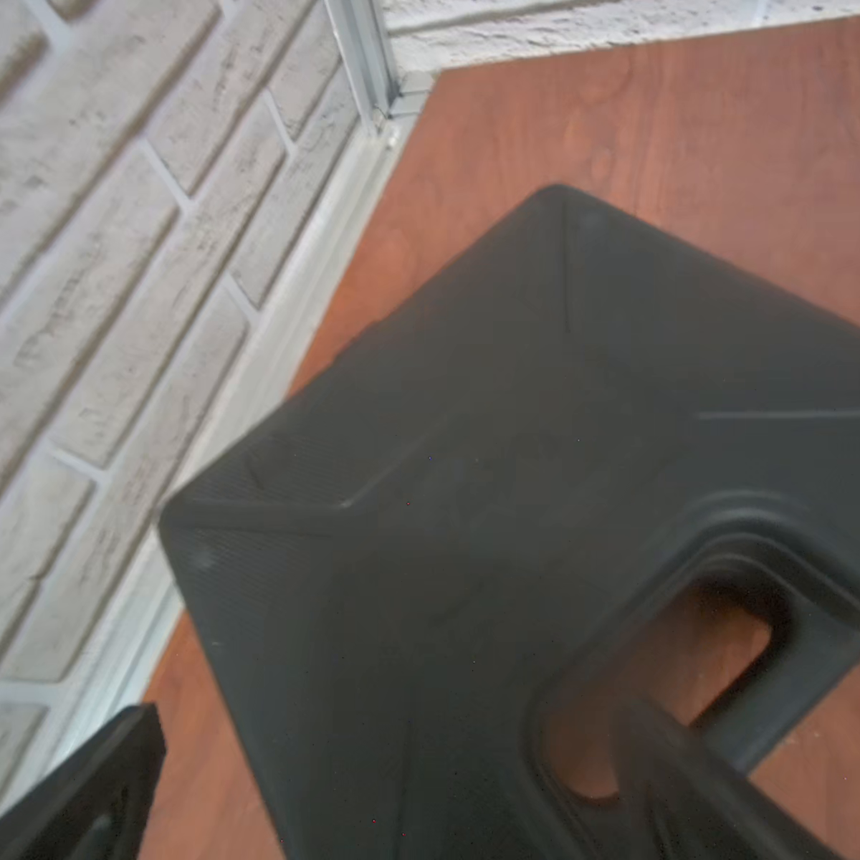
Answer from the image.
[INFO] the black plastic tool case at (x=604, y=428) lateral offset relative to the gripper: 70 millimeters to the right.
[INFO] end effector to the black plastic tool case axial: 81 millimeters.
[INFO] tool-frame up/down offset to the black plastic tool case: 20 millimeters up.
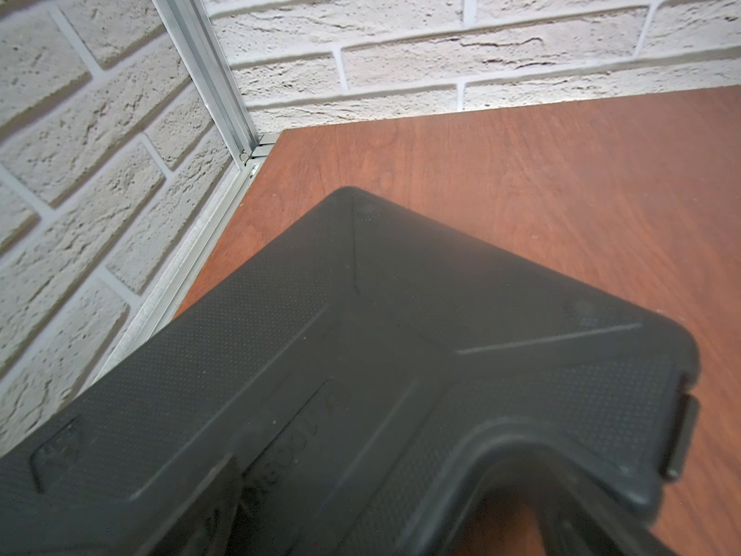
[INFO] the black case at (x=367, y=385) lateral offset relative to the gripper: 7 millimeters to the left.
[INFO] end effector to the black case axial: 22 millimeters.
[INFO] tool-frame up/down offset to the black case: 8 millimeters up.
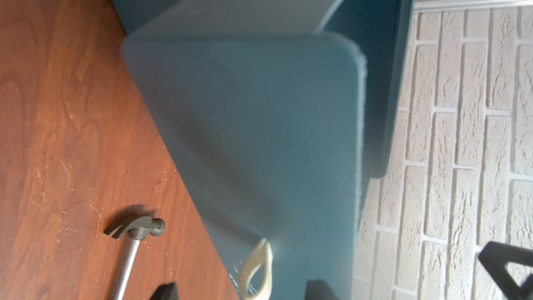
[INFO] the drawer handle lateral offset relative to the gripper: 6 millimeters to the right.
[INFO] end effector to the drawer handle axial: 17 millimeters.
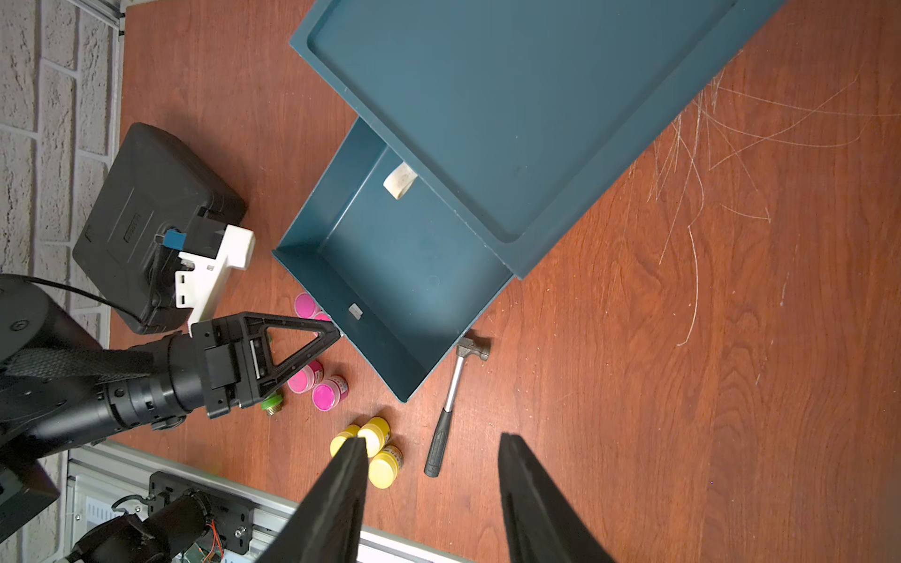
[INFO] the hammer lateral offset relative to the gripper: 46 millimeters to the right.
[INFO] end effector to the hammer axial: 229 millimeters.
